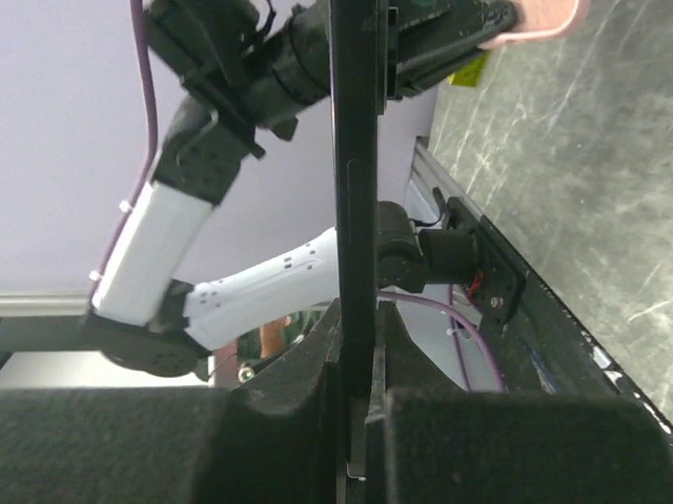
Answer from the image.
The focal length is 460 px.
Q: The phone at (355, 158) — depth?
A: 8.7 centimetres
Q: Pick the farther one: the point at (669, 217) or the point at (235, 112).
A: the point at (235, 112)
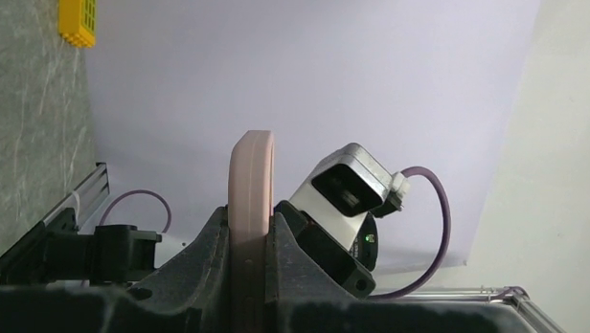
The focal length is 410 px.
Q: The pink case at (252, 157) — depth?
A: 11.6 centimetres
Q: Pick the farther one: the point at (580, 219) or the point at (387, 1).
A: the point at (580, 219)
